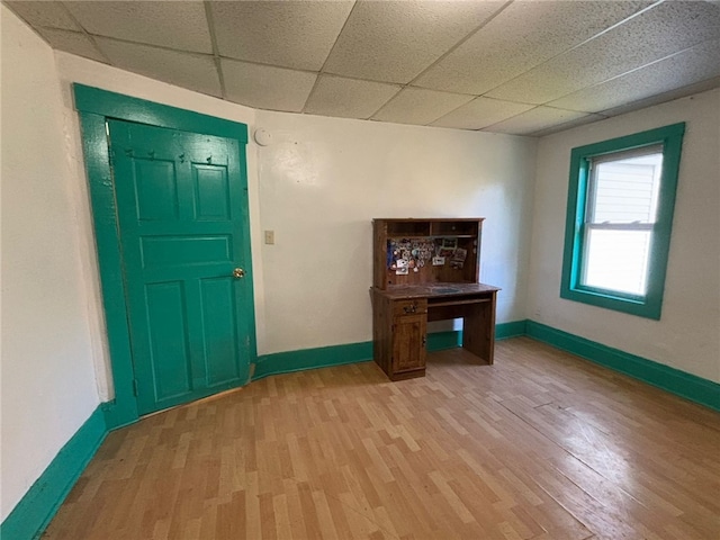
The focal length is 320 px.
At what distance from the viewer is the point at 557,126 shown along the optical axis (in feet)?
10.5

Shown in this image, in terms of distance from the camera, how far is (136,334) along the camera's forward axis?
7.02 ft

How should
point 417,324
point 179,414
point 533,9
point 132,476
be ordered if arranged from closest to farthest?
point 533,9, point 132,476, point 179,414, point 417,324

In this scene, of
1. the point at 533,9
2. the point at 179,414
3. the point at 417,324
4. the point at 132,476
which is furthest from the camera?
the point at 417,324

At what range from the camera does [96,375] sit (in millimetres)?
2006

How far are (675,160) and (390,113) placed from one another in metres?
2.26

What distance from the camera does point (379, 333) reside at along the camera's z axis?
3029mm

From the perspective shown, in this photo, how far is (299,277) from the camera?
2.89 metres

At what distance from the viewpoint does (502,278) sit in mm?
3688

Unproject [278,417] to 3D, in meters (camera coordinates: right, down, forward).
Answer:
(-0.58, 1.05, 2.26)

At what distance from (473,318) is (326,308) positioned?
153cm

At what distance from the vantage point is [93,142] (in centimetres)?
188

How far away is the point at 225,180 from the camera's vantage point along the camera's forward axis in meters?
2.38

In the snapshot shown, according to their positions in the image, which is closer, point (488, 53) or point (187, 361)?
point (488, 53)

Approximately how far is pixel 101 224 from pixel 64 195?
0.23 meters

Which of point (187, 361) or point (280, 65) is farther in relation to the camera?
point (187, 361)

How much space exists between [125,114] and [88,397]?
173cm

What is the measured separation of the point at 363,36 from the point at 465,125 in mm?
1841

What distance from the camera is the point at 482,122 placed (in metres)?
3.01

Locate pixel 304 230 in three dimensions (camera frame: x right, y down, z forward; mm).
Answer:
(-497, -357, 2846)

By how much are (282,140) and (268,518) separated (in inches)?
101

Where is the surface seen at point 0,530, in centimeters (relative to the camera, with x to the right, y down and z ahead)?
(-136, 99, 121)

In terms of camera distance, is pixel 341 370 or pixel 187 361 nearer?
pixel 187 361
